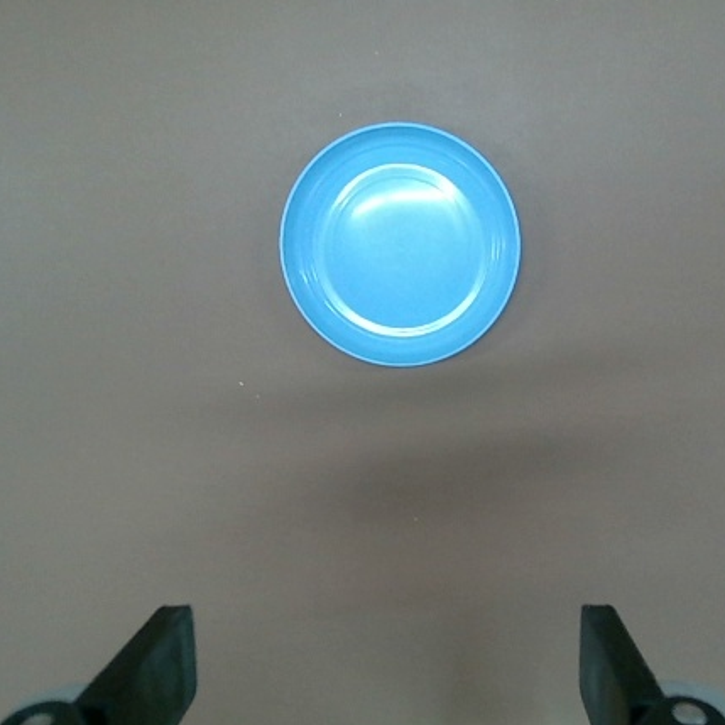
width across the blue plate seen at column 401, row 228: 197 millimeters
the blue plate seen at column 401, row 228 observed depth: 551 millimeters
